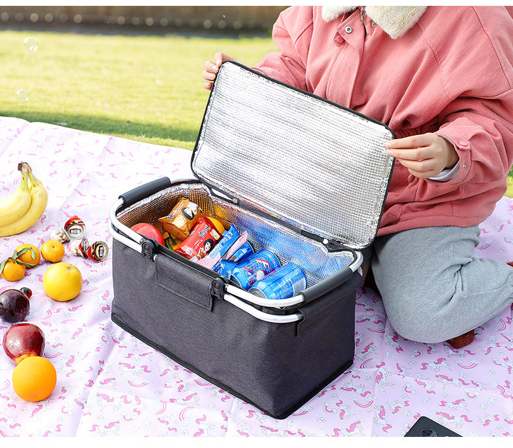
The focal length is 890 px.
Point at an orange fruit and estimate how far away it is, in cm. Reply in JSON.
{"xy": [34, 378], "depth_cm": 153.1}
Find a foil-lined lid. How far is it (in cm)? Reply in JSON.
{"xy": [294, 156], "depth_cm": 167.8}
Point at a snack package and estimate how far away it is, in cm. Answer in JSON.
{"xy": [199, 239], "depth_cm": 173.0}
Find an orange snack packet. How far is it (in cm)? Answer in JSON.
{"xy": [181, 219], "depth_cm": 176.2}
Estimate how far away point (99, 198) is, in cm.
210.6
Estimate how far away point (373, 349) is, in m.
1.728
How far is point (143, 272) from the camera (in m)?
1.609
